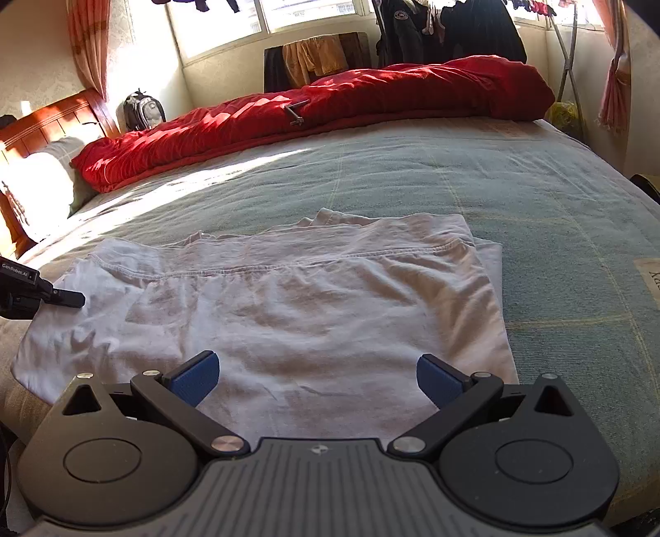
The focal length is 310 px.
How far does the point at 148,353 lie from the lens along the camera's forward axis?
0.702 ft

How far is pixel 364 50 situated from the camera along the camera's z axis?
1.438m

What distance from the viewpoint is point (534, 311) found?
200mm

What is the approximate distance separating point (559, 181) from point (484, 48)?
1.532 metres

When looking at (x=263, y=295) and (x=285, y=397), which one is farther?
(x=263, y=295)

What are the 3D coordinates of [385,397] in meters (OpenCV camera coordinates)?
(0.039, 0.068, 0.174)

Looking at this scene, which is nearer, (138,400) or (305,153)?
(138,400)

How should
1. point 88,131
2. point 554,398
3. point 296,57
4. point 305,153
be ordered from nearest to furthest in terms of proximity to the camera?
point 554,398 < point 305,153 < point 88,131 < point 296,57

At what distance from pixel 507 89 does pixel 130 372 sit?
3.173ft

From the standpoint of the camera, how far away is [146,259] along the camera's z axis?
1.211 feet

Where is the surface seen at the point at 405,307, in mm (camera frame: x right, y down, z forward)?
(63, 18, 220)

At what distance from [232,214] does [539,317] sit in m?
0.403

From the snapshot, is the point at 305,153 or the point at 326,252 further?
the point at 305,153

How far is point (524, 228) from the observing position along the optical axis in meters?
0.279

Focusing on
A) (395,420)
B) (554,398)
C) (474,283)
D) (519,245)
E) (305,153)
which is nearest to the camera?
(554,398)

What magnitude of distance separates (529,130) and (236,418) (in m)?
0.824

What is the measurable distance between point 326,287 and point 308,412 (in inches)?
4.25

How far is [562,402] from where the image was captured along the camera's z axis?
0.062m

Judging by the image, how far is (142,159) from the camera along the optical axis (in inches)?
35.31

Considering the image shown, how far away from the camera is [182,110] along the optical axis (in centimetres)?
196.4

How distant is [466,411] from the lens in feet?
0.223

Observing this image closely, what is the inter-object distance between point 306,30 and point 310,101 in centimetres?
168.1

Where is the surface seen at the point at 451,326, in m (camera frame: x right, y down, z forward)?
(0.091, 0.029, 0.198)
